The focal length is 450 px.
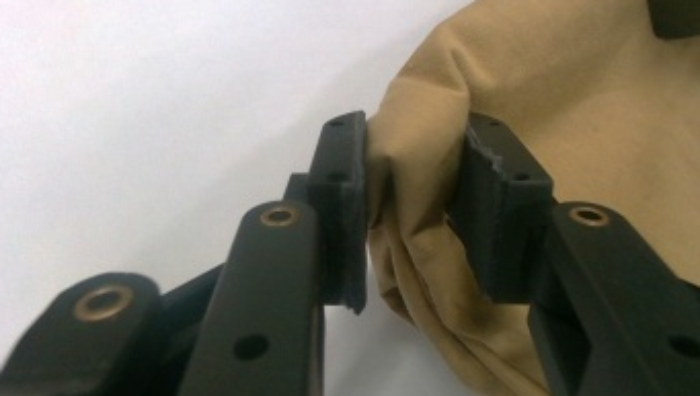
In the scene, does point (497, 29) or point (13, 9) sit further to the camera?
point (13, 9)

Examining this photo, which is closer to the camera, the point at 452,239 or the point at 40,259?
the point at 452,239

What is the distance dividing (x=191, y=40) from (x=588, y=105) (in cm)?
16.3

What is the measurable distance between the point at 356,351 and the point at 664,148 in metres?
0.125

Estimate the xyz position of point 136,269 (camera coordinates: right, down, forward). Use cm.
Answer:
(-6.9, 2.3, 15.0)

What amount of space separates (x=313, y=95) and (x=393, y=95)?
97mm

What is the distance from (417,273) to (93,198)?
12.2 cm

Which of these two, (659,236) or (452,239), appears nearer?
(452,239)

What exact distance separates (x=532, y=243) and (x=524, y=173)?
0.013m

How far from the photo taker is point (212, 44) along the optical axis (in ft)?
0.652

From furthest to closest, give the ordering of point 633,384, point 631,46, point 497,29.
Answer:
1. point 631,46
2. point 497,29
3. point 633,384

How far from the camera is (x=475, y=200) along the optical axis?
8.8 cm

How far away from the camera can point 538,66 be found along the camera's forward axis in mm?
102

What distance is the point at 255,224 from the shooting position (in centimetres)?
7.4

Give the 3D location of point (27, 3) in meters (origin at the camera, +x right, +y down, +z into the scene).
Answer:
(-0.142, -0.086, 0.205)

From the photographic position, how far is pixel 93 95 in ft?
0.601

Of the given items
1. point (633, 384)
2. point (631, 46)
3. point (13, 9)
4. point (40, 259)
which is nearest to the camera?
point (633, 384)

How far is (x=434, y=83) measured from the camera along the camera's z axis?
0.303 ft

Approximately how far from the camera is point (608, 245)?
2.53 inches

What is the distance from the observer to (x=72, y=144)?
0.564 ft

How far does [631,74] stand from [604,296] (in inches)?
4.38

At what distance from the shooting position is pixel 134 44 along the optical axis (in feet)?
0.645

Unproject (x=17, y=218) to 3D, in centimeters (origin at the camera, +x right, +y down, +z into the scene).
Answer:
(-11.2, 0.7, 15.7)
